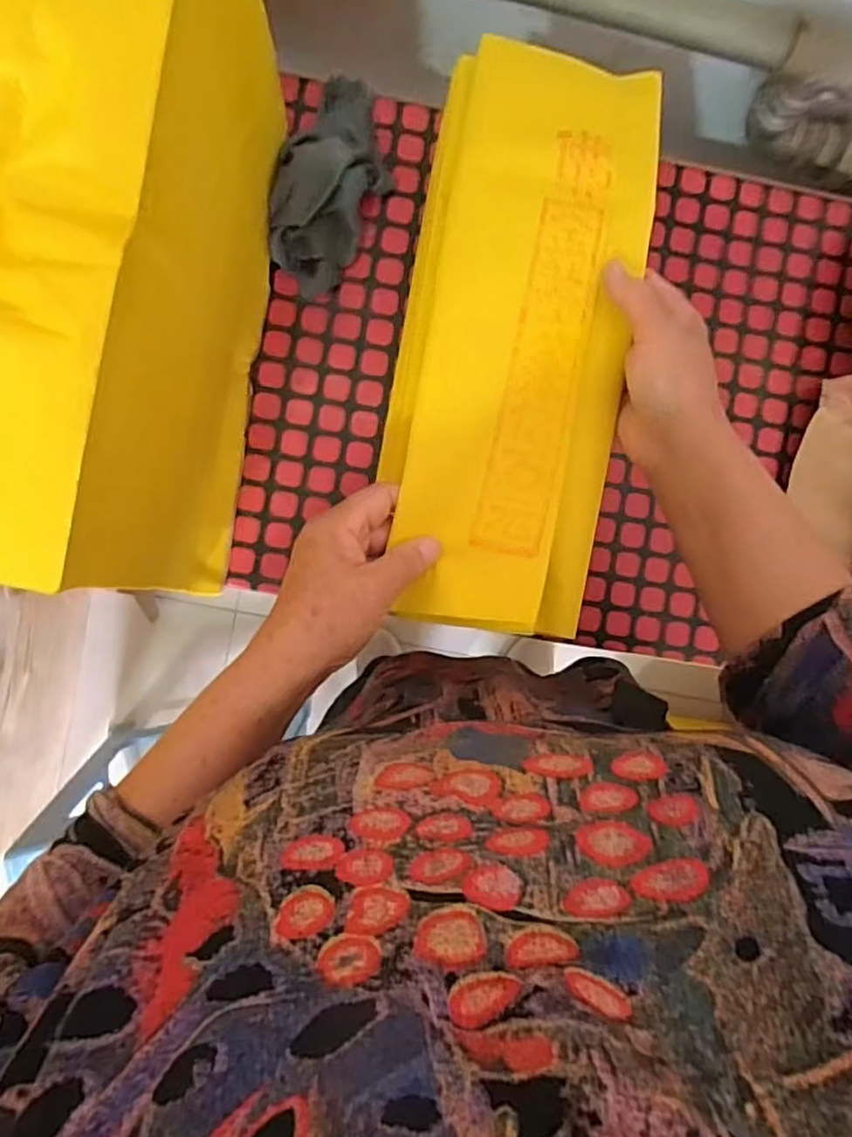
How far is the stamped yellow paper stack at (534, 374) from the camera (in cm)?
39.3
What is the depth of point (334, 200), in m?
0.47
